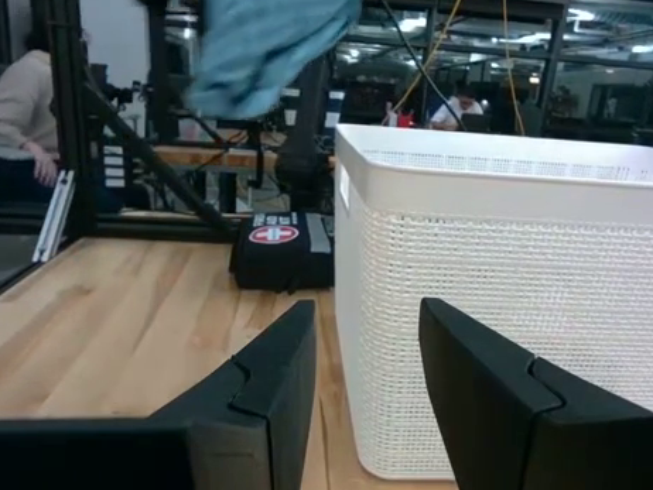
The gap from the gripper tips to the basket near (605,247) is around 182 millimeters.
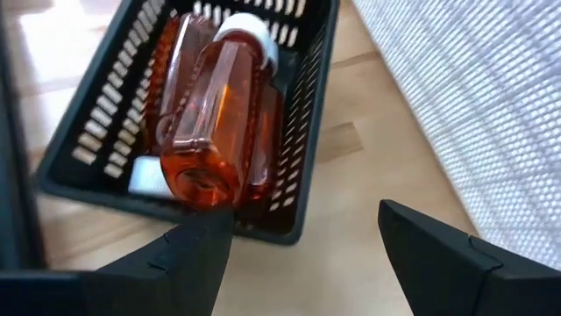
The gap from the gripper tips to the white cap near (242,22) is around 106 millimeters.
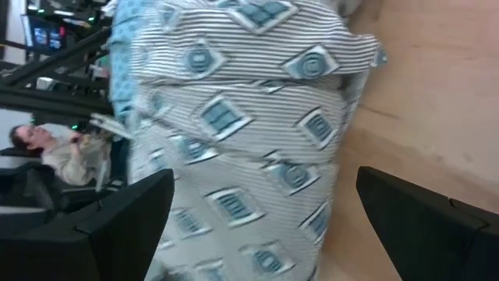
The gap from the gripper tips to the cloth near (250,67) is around 49 millimeters.
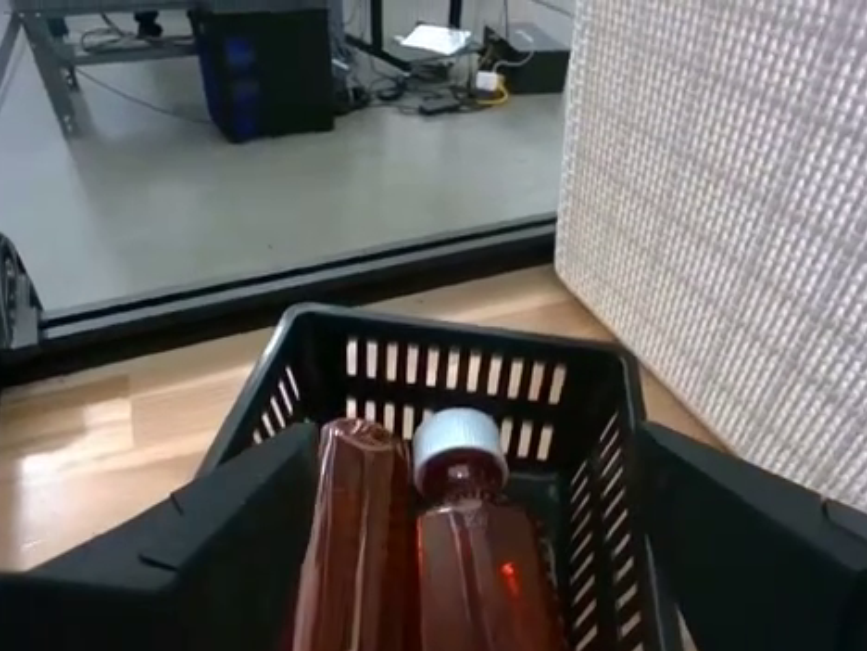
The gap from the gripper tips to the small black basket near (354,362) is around 108 millimeters.
